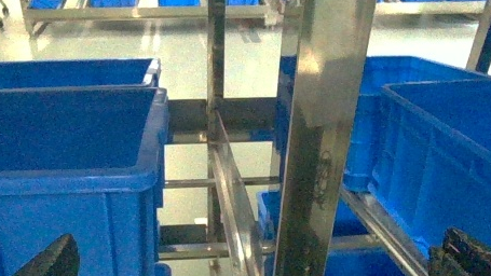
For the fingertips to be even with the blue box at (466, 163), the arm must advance 29.9 cm.
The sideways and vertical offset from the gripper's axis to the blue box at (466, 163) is 24.6 cm right and 17.9 cm down.
